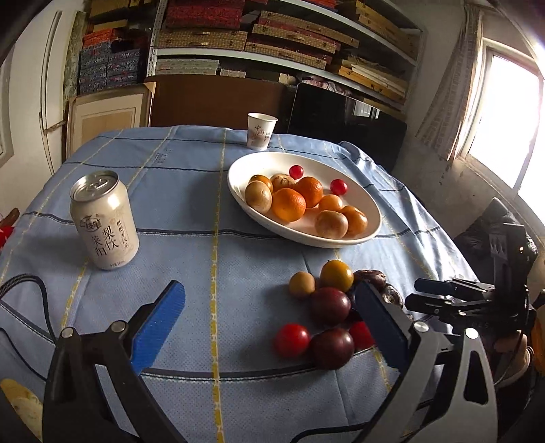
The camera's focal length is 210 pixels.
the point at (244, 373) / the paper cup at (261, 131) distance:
46.7 centimeters
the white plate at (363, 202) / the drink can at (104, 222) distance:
38.3 centimeters
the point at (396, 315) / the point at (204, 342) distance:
14.8 centimeters
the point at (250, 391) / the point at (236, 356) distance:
3.3 centimeters
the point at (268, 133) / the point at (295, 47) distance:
104.3 centimeters
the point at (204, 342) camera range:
15.1 centimeters
